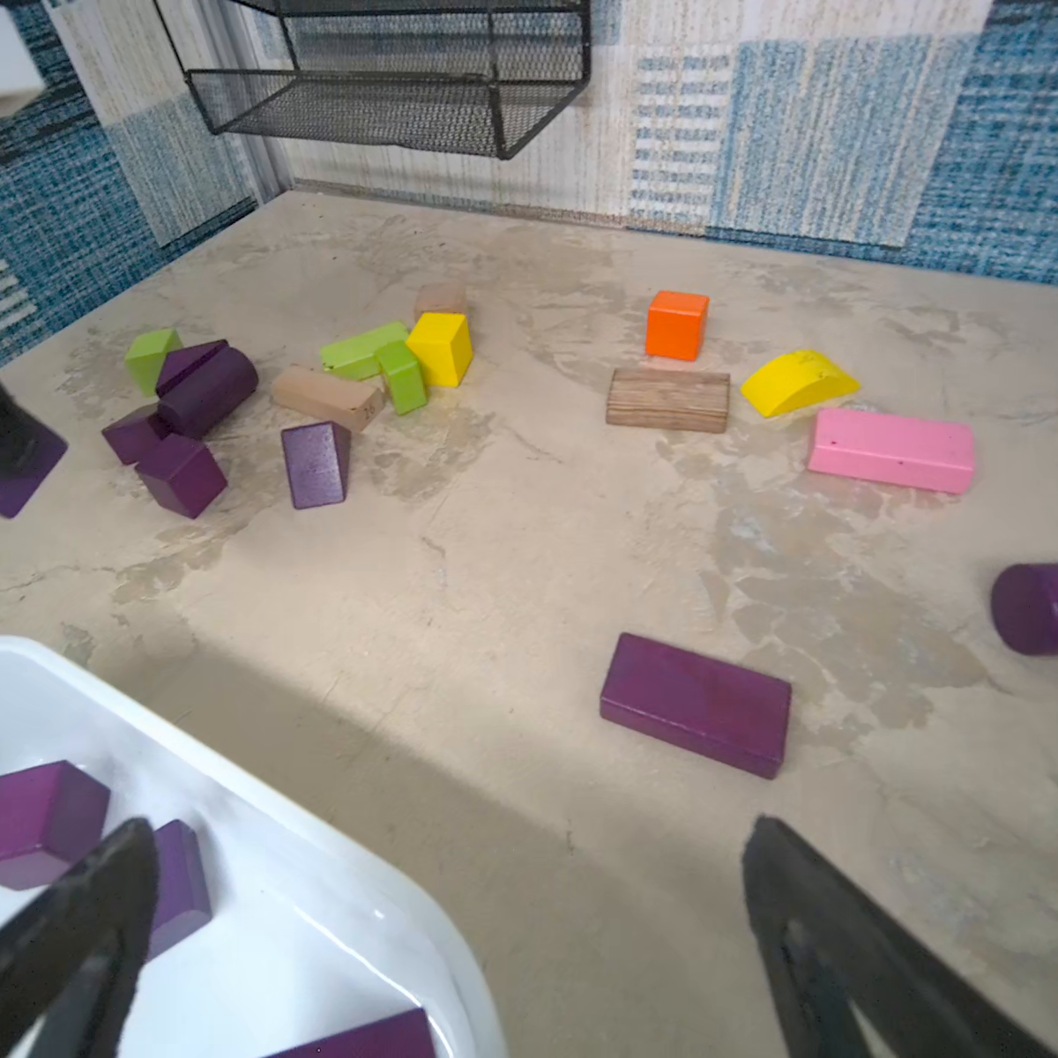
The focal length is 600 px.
### Which would a tape measure from the camera show a smaller reading for, the wedge seen at (316,463) or the flat bar seen at (695,702)?
The flat bar.

### If the arm on the image's right takes whichever of the two is further right, which does it take, the wedge seen at (316,463) or the flat bar seen at (695,702)?
The flat bar.

### If the arm carries something sideways from the wedge seen at (316,463) to the flat bar seen at (695,702), which direction does it move across the picture, right or left?
Right.

